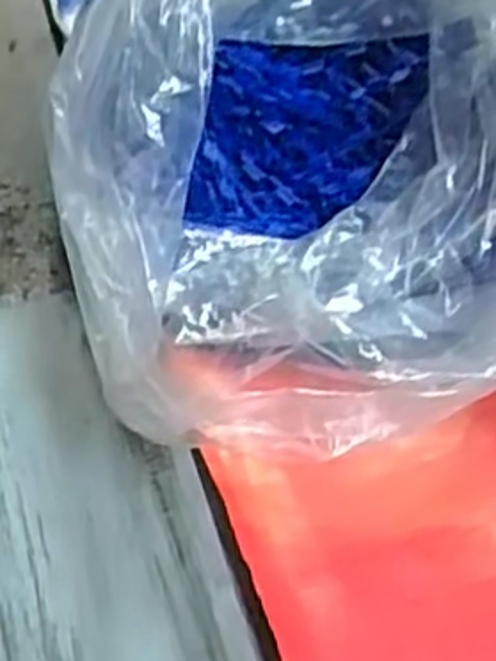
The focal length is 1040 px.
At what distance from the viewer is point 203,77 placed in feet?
1.032

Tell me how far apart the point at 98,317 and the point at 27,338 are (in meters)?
0.064

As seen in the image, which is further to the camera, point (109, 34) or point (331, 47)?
point (331, 47)

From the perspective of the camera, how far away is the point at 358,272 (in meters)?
0.323

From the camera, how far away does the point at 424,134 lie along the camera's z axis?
1.134 ft

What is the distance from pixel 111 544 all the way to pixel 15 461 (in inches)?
1.65

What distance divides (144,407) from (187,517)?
0.035m

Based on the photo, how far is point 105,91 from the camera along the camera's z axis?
301mm

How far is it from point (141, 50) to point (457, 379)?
0.131m

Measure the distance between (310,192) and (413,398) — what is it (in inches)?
4.20

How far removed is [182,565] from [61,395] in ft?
0.242

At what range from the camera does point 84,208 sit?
0.969ft

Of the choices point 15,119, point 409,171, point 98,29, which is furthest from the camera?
point 15,119

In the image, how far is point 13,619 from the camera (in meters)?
0.278

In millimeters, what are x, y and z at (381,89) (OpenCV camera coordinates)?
(45, -82, 368)

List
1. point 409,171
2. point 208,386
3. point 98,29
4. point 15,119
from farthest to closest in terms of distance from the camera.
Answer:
point 15,119 > point 409,171 > point 98,29 > point 208,386

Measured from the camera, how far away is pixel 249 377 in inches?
10.91

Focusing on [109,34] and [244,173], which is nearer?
[109,34]

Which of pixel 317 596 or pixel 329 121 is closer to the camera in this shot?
pixel 317 596

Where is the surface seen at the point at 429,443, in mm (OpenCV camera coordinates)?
(56, 35, 323)

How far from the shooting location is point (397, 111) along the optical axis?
361 millimetres

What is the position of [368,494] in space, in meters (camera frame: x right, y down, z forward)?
(0.036, 0.049, 0.310)

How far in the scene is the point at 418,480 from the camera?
0.313 metres
